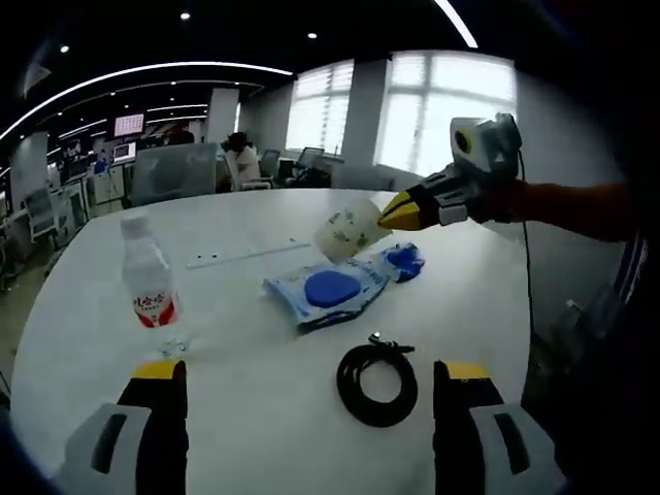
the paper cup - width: 5.8cm.
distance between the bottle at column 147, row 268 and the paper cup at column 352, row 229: 23.3cm.
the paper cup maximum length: 8.9cm.
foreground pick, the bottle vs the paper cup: The bottle.
